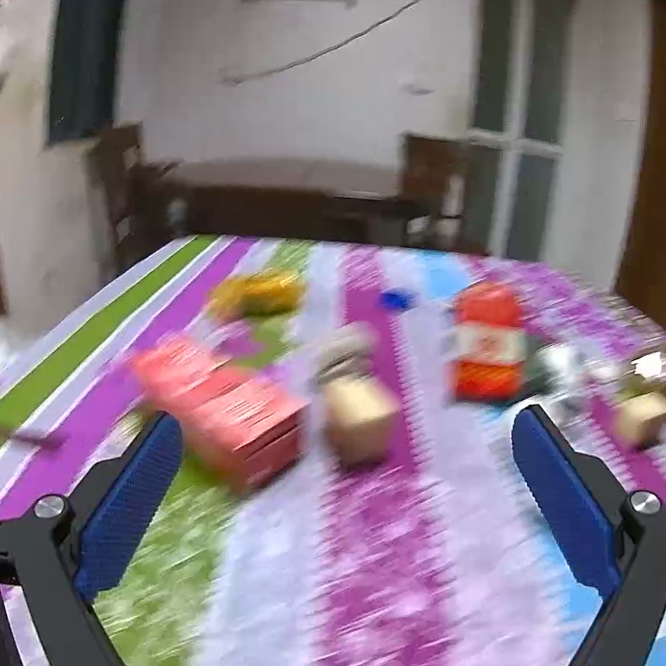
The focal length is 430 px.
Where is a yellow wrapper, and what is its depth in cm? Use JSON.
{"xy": [258, 286], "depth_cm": 45.8}
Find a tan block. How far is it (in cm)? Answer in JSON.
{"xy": [363, 427], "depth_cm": 25.1}
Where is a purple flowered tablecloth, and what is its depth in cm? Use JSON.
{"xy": [402, 609], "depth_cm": 16.6}
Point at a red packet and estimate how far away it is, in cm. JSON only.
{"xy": [486, 360], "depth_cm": 33.8}
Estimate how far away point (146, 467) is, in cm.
8.7
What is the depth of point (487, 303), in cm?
36.8
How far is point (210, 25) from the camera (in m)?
2.020
